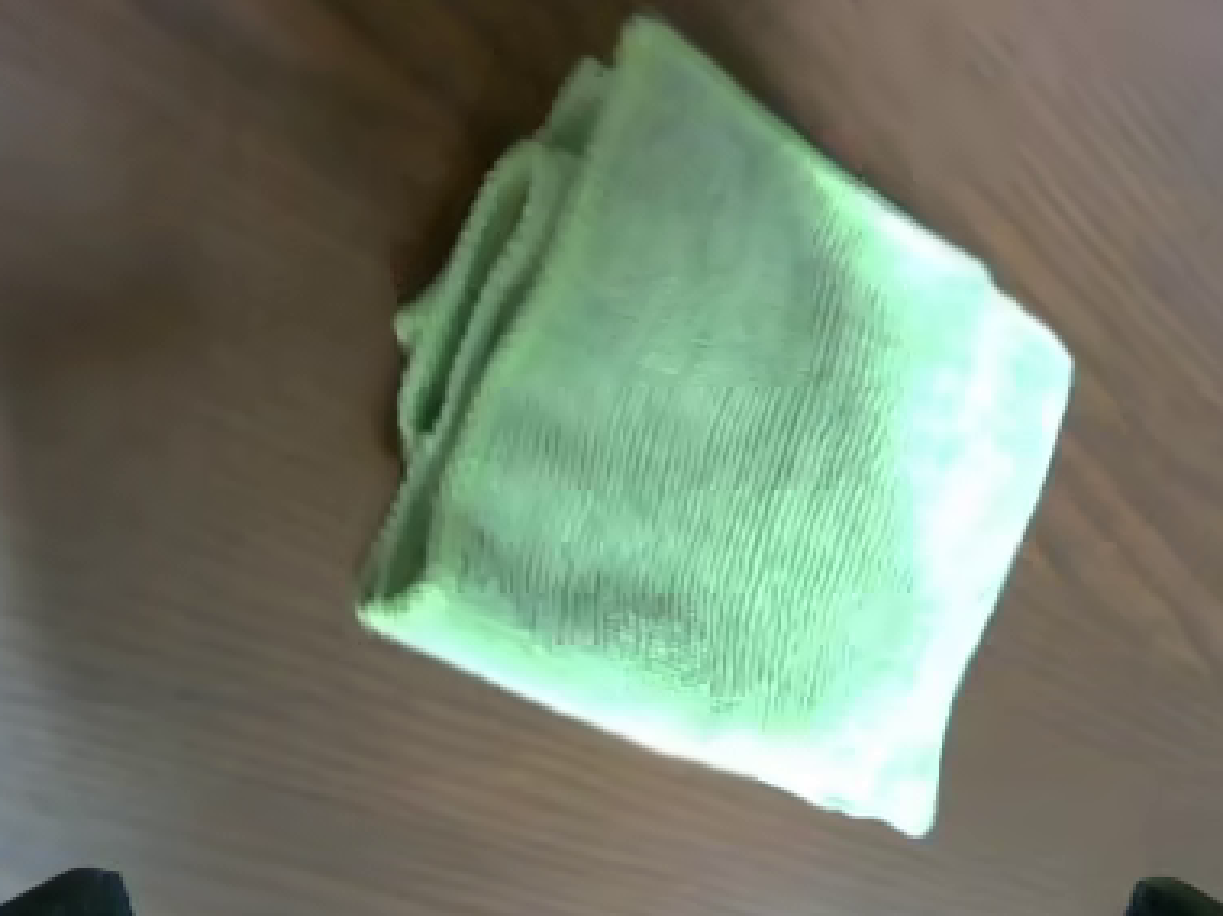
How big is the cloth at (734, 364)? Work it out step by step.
True span ≈ 10.9 cm
Endpoints: (610, 729), (809, 146)
Apparent span = √((809 − 610)² + (729 − 146)²) = 616 px
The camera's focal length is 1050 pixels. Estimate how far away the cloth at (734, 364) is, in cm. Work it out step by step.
Distance from the camera = focal length × true span / apparent span = 1050 × 10.9 / 616 = 18.6 cm
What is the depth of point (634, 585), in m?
0.171
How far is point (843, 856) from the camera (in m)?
0.279
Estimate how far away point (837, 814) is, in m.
0.275
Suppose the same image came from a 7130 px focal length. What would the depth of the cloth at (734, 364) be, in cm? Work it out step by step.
Distance from the camera = focal length × true span / apparent span = 7130 × 10.9 / 616 = 126.2 cm
